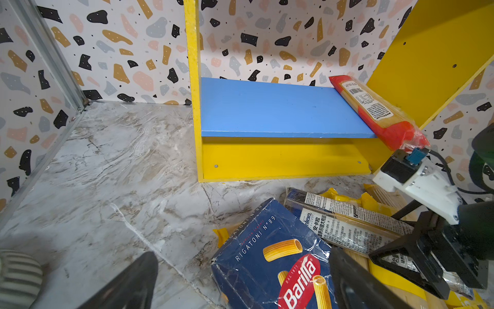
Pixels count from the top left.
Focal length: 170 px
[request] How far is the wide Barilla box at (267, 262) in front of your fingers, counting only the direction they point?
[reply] 9.4 centimeters
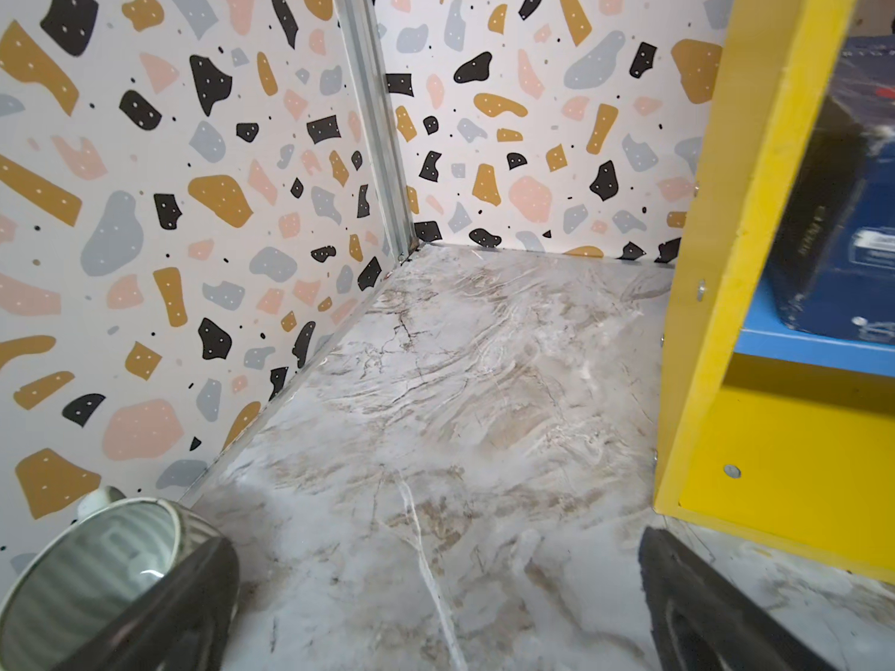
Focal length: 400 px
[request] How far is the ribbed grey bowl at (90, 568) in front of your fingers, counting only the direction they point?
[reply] 9.2 centimeters
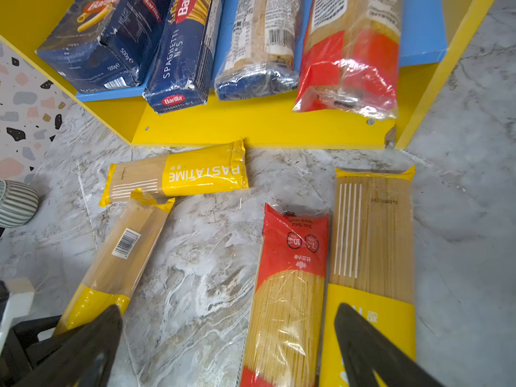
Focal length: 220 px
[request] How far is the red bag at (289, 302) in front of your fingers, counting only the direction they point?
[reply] 10.4 centimeters
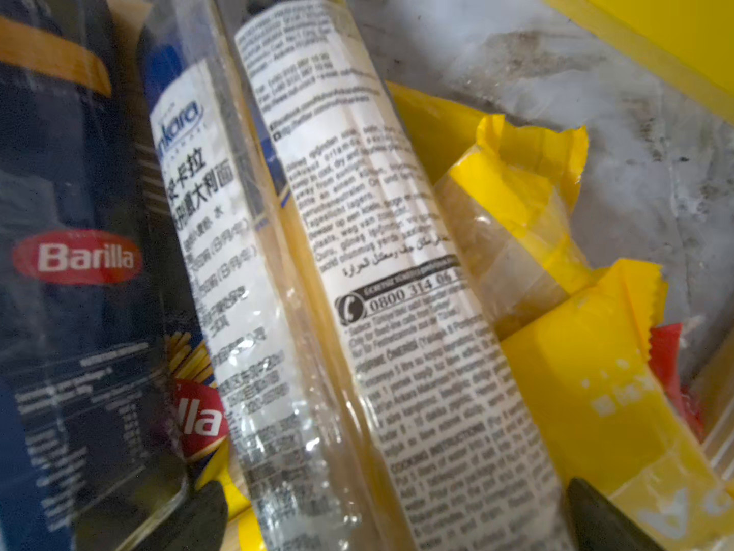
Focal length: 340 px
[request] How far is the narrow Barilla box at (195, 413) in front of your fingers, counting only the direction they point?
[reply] 5.3 centimeters
